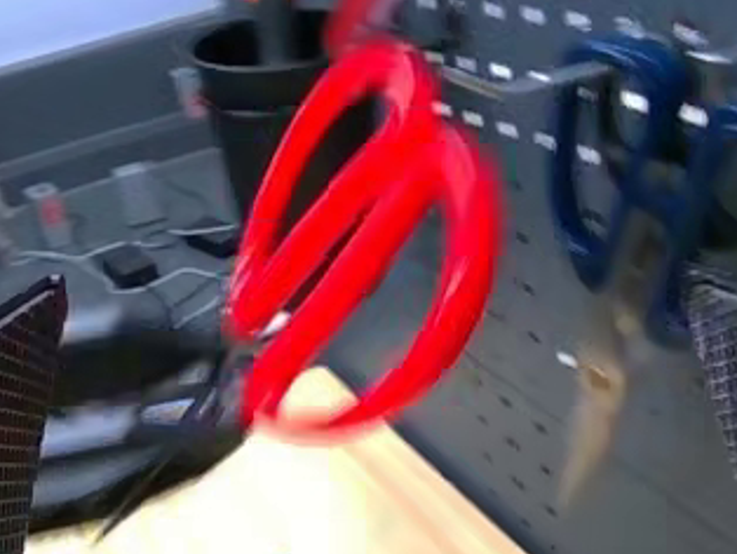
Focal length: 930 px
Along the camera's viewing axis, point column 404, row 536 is 51.2 centimetres out.
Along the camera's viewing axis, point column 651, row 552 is 39.1 centimetres out.
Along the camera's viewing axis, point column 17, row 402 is 8.7 centimetres out.
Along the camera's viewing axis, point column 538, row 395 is 42.5 centimetres out.
